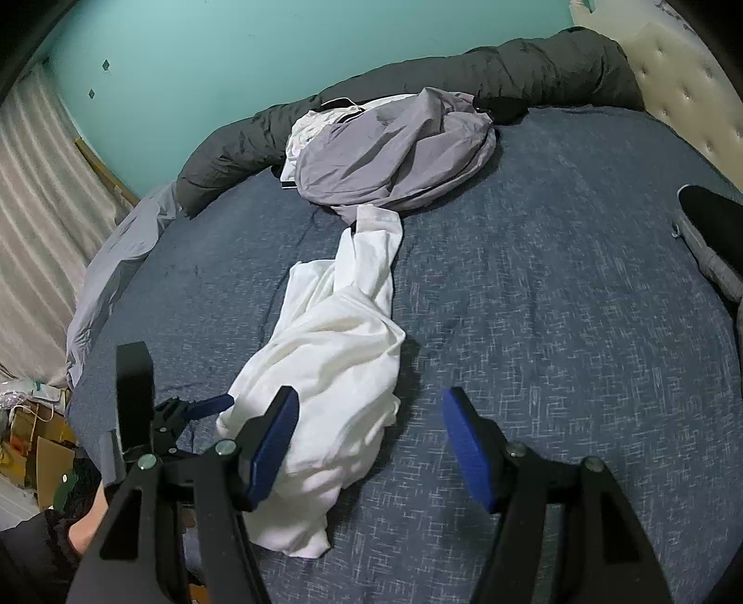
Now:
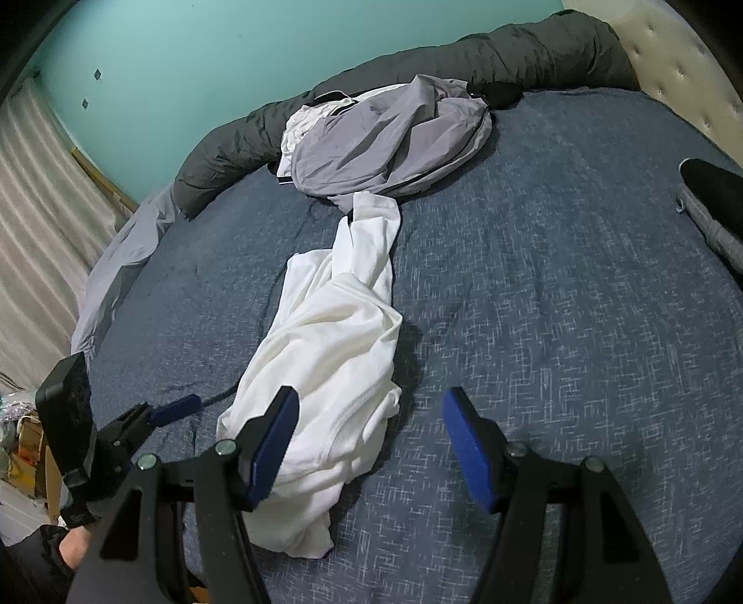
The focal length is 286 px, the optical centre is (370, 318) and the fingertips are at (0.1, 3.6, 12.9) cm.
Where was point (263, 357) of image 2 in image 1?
[267, 361]
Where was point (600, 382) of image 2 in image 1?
[586, 401]
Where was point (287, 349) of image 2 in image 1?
[290, 355]
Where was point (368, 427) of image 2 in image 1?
[371, 432]
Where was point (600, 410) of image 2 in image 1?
[585, 427]
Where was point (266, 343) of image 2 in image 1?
[270, 348]
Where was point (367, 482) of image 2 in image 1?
[363, 487]
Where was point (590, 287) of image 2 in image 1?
[582, 310]
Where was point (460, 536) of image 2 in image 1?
[449, 540]
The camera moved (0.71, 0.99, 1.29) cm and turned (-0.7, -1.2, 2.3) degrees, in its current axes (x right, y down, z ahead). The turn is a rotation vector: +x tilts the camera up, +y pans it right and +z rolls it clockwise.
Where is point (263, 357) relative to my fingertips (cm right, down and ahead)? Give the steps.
Match in image 1: (267, 361)
Lens distortion: small
Without the rotation = (267, 361) rotated by (0.7, 1.2, -2.3) degrees = (276, 361)
Shift in x = 276 - 263 = 13 px
Pixels from centre = 276 - 370 = -94 px
Depth = (focal length * move right - pixels from centre * move ahead) / shift = (286 * 0.71 - (-94) * 1.29) / 13 = (203.06 - (-121.26)) / 13 = 324.32 / 13 = 24.9 cm
Right of the camera ≈ -9.9 cm
Down from the camera ≈ 3.5 cm
Offset = (right, down, depth) - fingertips = (-9.9, 3.5, 24.9) - (0.1, 3.6, 12.9) = (-10.0, -0.1, 12.0) cm
If I closed now, would that point be between the fingertips? no
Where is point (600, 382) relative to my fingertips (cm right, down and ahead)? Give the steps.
Match in image 1: (586, 401)
Lens distortion: too large to triangulate
Estimated depth ≈ 17.4 cm
Right of the camera ≈ 19.0 cm
Down from the camera ≈ 5.3 cm
Offset = (right, down, depth) - fingertips = (19.0, 5.3, 17.4) - (0.1, 3.6, 12.9) = (18.9, 1.7, 4.5) cm
If I closed now, would that point be between the fingertips? no
